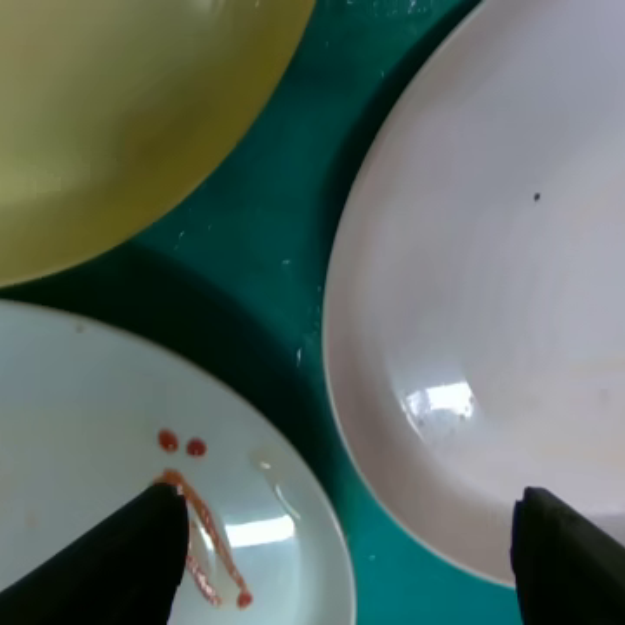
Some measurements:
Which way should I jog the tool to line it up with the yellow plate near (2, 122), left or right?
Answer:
The yellow plate near (2, 122)? left.
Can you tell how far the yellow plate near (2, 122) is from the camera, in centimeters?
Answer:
Roughly 12.2 cm from the viewpoint.
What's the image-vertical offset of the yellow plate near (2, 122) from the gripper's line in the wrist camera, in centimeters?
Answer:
5.6 cm up in the tool frame.
